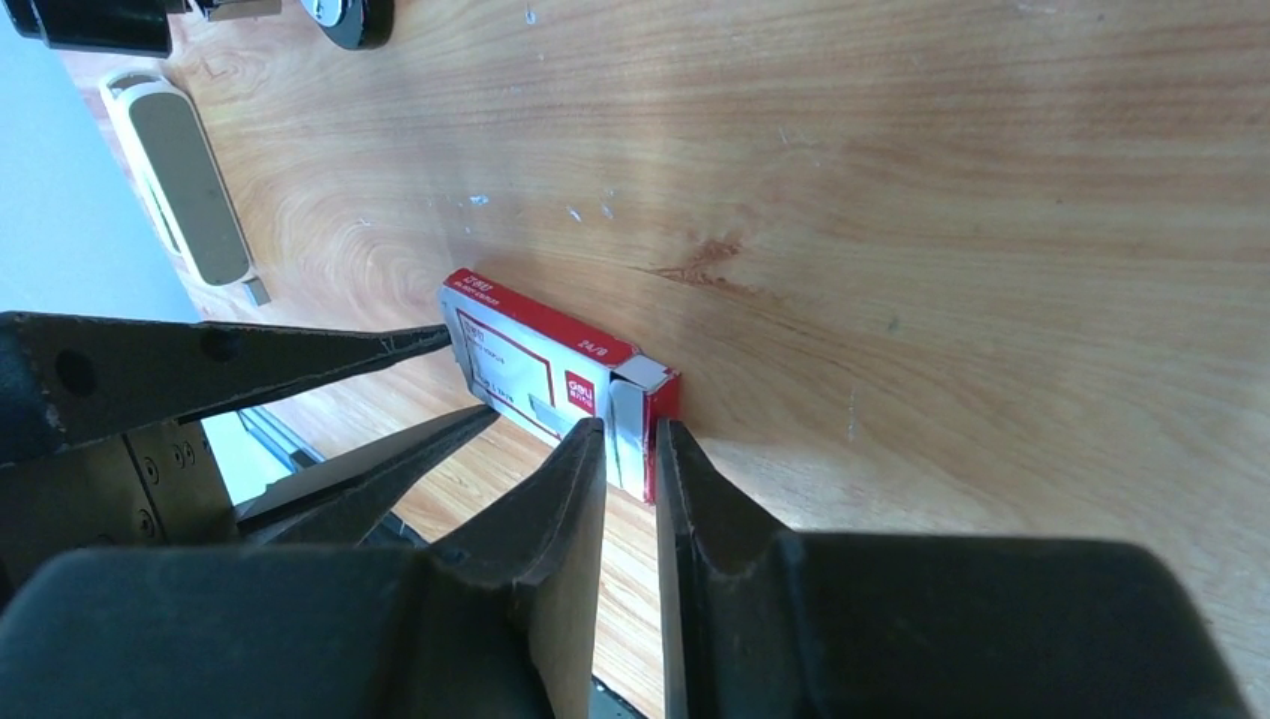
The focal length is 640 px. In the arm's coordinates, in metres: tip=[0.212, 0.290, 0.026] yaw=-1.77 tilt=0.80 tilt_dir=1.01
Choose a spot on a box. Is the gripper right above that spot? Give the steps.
Box: at (553, 370)
Going straight down, the gripper lands at: (615, 425)
Gap right in the picture ≈ -0.021 m
Gap up in the picture ≈ 0.006 m
Picture right, in the arm's axes = (cos(yaw), sin(yaw)) = (cos(-1.77), sin(-1.77)) = (-0.198, -0.980)
Picture up, in the arm's axes = (-sin(yaw), cos(yaw)) = (0.980, -0.198)
Move = gap right × picture right + gap up × picture up = -0.021 × (-0.198, -0.980) + 0.006 × (0.980, -0.198) = (0.010, 0.019) m
Target = tip + move = (0.212, 0.290) + (0.010, 0.019) = (0.222, 0.309) m
Distance to move = √(0.010² + 0.019²) = 0.021 m
Lined up (within 0.02 m)? 0.021 ≥ 0.02, so no
